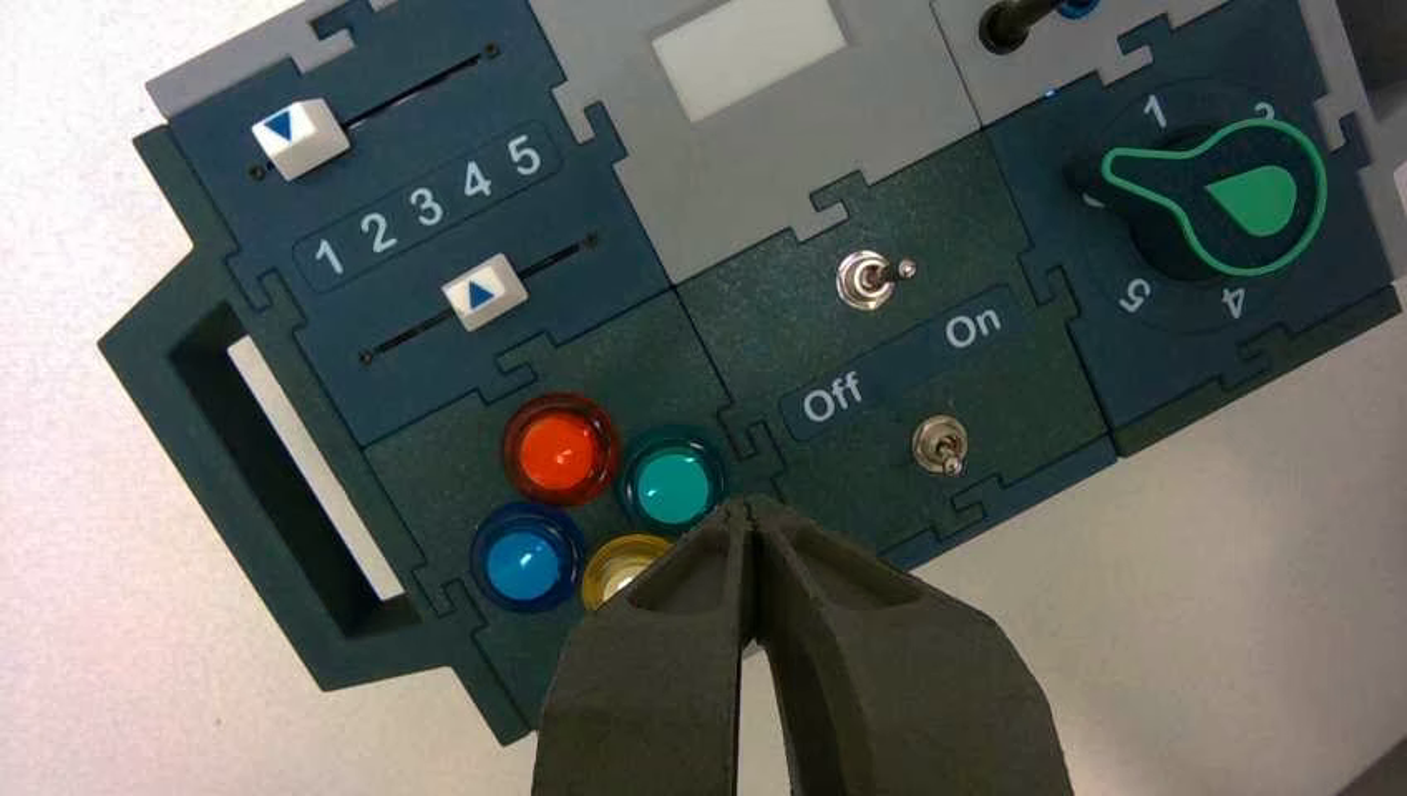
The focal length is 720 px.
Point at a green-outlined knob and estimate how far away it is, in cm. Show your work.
Pixel: (1223, 199)
Edge pixels: (1199, 135), (1229, 276)
Span in pixels = √((1229 - 1199)² + (276 - 135)²) = 144 px
Actual span ≈ 3.9 cm
Distance = focal length · actual span / span in pixels = 720 · 3.9 / 144 = 19.5 cm
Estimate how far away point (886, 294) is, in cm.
21.0
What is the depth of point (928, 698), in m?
0.071
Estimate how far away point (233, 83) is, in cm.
18.8
